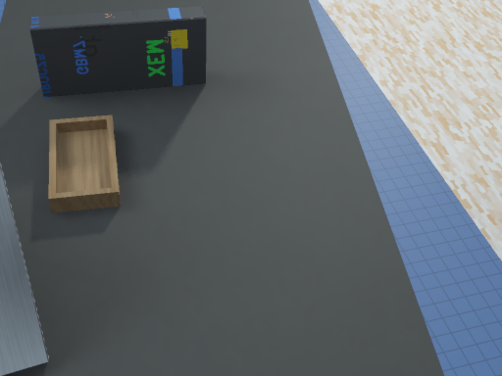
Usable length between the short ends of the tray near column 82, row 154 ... 63 mm
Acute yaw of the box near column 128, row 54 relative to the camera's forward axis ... 75 degrees
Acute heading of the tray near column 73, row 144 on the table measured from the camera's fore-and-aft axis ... 14 degrees
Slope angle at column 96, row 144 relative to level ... 0 degrees
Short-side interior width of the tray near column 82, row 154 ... 31 mm
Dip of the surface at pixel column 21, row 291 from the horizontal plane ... 50 degrees
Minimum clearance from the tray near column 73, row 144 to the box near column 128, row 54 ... 40 mm
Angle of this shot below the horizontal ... 45 degrees
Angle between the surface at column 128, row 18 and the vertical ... 88 degrees
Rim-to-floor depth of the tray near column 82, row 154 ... 8 mm
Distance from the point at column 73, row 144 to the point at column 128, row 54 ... 75 mm
